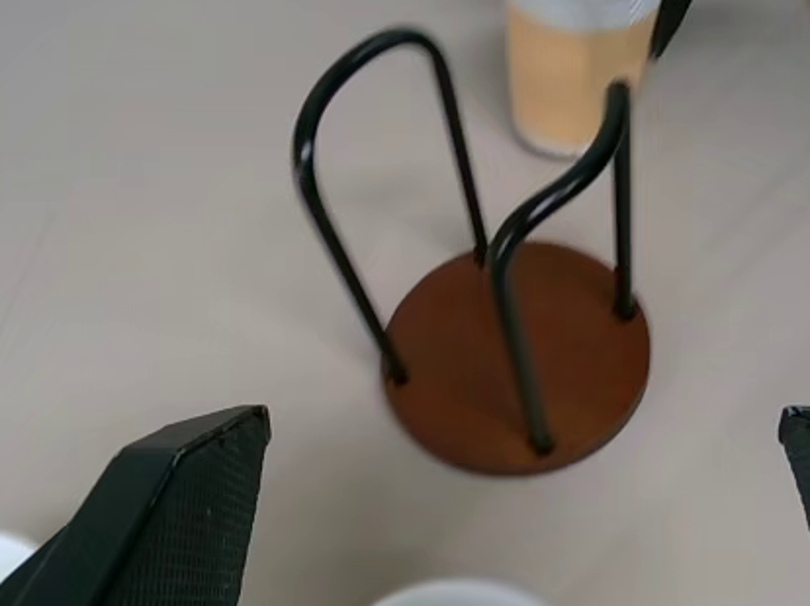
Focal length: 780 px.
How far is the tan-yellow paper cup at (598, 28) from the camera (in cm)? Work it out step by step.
True size ≈ 5.5 cm
Endpoints: (507, 28), (652, 28)
Apparent size = 652 − 507 = 145 px
Distance from the camera = focal length × true size ÷ apparent size = 780 × 5.5 ÷ 145 = 29.6 cm
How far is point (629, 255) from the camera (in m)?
0.261
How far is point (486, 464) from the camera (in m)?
0.276
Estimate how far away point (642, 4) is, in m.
0.283
